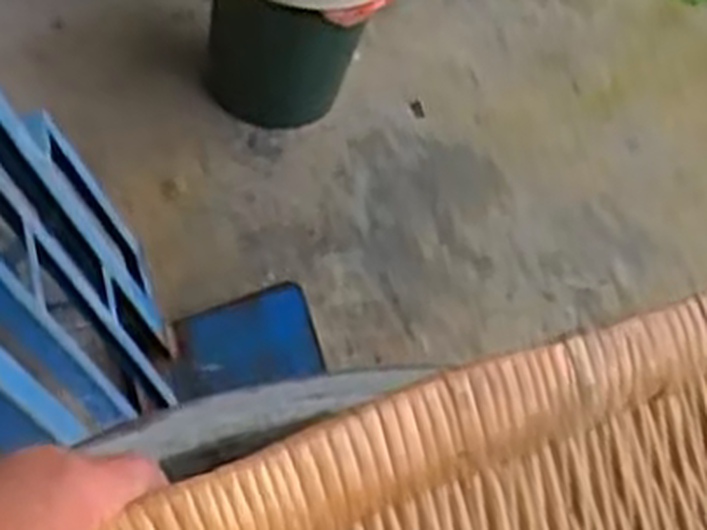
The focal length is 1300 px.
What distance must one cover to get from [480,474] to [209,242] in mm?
1123

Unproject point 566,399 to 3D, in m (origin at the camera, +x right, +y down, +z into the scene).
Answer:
(0.081, 0.052, 0.514)

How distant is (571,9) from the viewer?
1.917m

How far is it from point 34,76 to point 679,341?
1399 millimetres

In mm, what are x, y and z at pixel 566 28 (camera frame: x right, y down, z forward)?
(301, -338, 1915)

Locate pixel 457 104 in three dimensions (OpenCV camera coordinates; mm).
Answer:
(133, -209, 1719)

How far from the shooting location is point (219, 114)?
1.714 m

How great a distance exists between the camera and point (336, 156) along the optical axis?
172.0 centimetres

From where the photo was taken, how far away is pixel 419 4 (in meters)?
1.829

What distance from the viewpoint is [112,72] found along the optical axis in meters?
1.761

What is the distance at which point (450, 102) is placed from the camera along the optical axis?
1.728 m

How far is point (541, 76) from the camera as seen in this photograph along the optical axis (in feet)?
6.285

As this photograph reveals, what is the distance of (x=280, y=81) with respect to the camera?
1.616m

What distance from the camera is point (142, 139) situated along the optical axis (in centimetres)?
173.5

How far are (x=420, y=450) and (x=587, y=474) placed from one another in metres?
0.083
